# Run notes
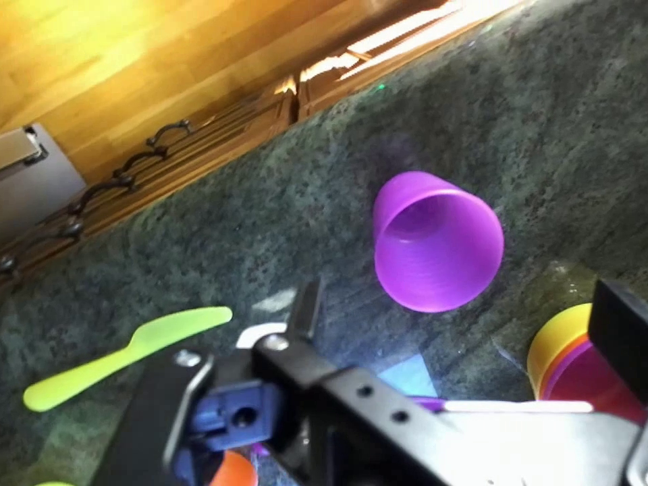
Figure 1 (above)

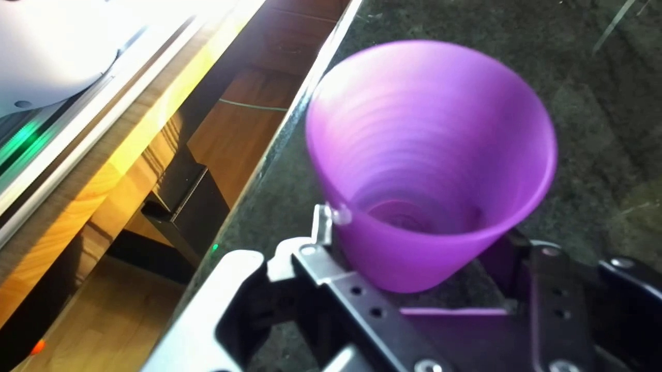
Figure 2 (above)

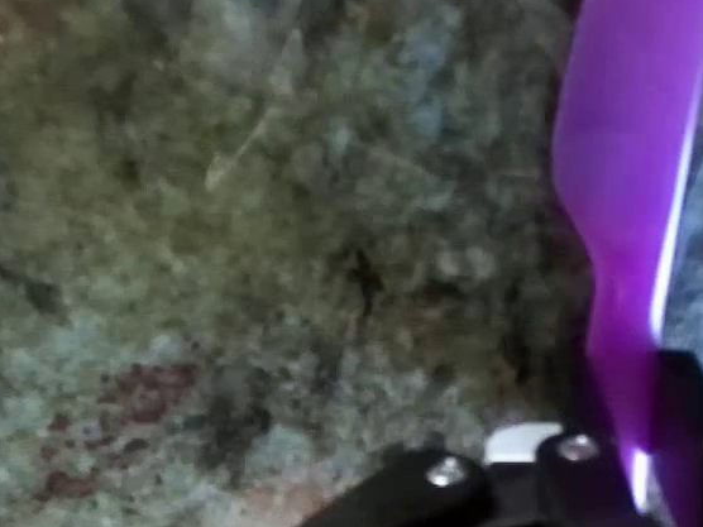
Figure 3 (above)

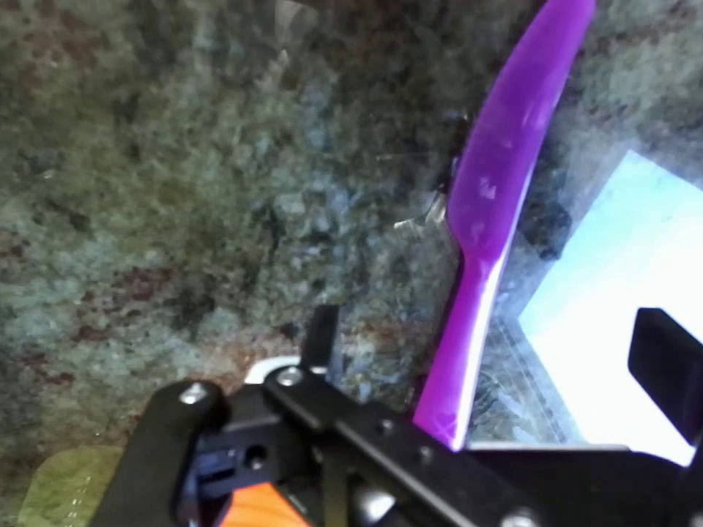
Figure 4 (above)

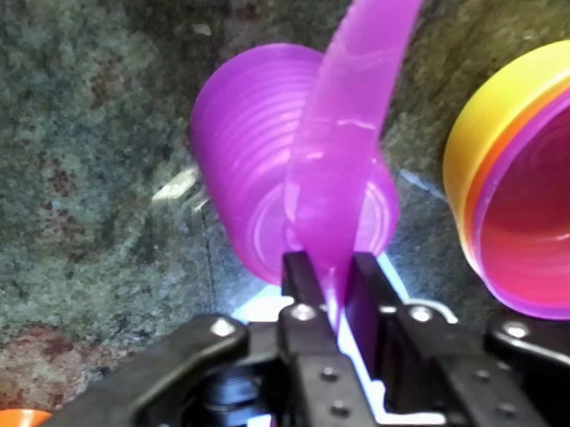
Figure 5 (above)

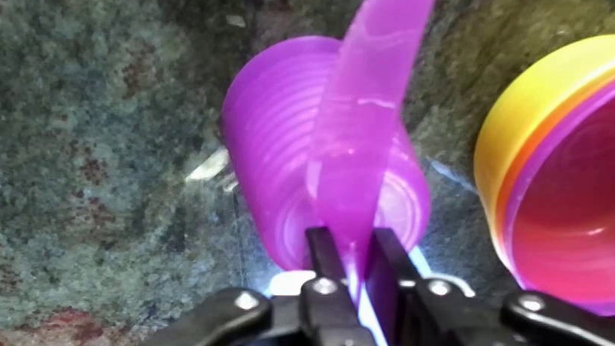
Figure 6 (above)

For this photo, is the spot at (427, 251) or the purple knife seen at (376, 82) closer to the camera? the purple knife seen at (376, 82)
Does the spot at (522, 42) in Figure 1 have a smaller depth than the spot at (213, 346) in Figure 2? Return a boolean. false
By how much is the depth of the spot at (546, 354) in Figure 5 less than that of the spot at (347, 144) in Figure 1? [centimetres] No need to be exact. 22 centimetres
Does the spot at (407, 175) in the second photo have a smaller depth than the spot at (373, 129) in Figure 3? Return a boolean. false
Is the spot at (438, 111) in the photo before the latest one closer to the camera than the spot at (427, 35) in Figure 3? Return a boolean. false
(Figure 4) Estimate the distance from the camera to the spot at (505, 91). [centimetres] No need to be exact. 14 centimetres
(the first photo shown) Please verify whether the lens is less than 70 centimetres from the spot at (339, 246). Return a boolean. true
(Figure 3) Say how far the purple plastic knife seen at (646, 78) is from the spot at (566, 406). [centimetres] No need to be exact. 5 centimetres
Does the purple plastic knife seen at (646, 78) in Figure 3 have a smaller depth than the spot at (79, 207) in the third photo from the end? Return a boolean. true
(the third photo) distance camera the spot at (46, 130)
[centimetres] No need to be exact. 15 centimetres
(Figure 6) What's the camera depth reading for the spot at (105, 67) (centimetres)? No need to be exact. 22 centimetres
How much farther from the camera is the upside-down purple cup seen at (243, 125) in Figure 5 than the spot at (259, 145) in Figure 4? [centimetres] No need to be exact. 5 centimetres
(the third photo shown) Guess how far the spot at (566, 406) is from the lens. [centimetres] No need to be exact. 14 centimetres
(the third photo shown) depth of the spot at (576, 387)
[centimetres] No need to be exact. 15 centimetres
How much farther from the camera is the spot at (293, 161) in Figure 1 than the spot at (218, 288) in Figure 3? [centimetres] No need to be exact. 18 centimetres
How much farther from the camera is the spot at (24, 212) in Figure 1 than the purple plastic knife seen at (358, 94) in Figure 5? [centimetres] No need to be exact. 92 centimetres
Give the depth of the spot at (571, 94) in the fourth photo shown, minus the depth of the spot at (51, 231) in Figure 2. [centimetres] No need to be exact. -18 centimetres
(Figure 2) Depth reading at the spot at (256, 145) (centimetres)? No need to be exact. 140 centimetres
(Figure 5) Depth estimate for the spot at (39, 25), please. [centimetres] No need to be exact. 22 centimetres
